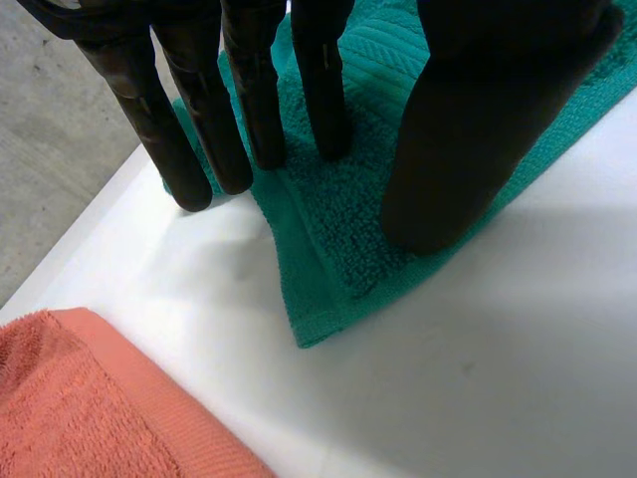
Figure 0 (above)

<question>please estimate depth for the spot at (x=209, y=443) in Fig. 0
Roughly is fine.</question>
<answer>4 in</answer>
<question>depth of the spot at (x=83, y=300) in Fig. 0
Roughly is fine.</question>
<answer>10 in</answer>
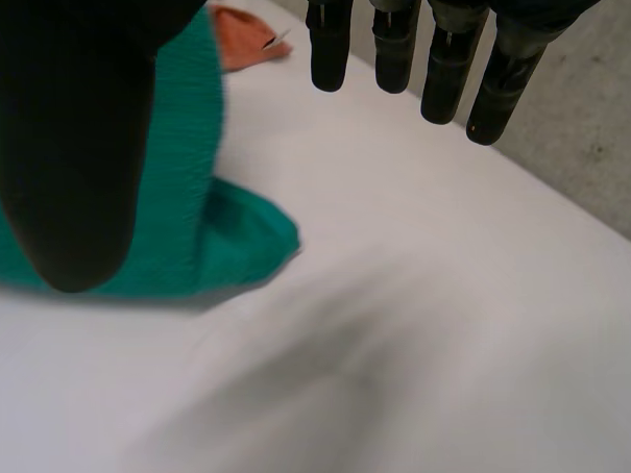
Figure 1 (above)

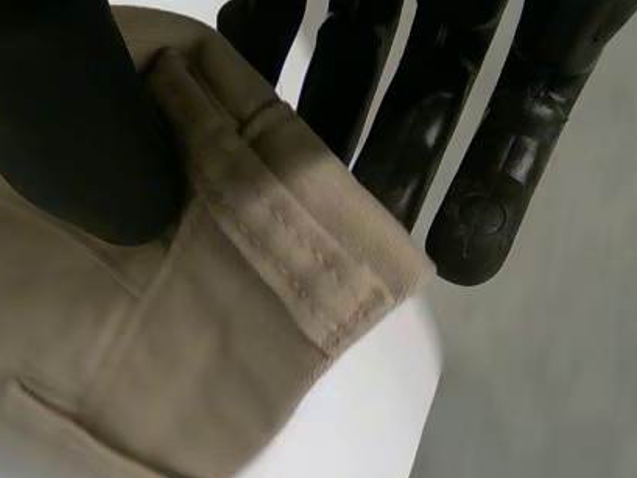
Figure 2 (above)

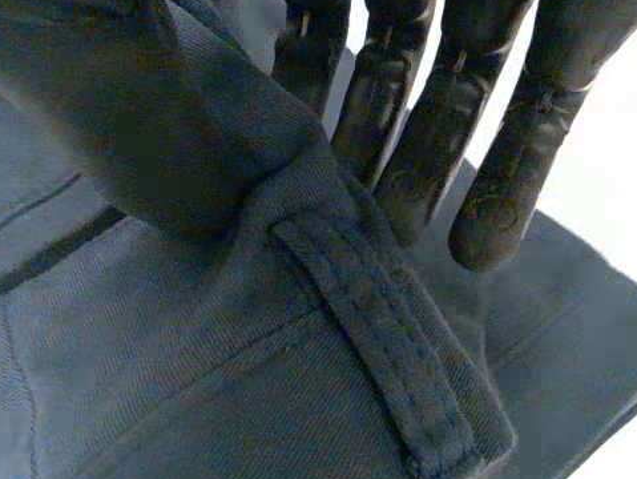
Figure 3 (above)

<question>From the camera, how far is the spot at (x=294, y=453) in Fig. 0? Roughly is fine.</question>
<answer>4 in</answer>
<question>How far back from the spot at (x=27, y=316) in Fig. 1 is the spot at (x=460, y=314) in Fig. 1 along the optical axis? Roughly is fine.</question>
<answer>4 in</answer>
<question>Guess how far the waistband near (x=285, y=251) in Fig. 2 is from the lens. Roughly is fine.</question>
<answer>4 in</answer>
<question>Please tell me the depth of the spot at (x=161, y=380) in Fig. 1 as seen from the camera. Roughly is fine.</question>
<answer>9 in</answer>
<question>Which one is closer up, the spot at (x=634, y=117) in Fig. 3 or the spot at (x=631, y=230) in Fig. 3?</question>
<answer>the spot at (x=631, y=230) in Fig. 3</answer>
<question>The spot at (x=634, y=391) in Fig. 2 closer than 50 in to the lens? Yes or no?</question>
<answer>yes</answer>
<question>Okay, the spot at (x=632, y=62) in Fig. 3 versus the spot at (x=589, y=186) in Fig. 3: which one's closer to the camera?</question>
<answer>the spot at (x=589, y=186) in Fig. 3</answer>
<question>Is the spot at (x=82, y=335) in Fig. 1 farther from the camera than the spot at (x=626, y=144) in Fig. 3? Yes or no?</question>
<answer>no</answer>
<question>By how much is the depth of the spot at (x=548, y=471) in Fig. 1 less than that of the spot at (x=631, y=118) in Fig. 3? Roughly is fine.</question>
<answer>12 in</answer>
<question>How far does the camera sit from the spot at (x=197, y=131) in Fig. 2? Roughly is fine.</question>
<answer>4 in</answer>
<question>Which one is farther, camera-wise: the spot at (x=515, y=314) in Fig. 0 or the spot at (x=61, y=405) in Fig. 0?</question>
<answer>the spot at (x=61, y=405) in Fig. 0</answer>
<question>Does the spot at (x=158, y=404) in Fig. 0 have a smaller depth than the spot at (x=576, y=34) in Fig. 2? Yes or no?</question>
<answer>no</answer>
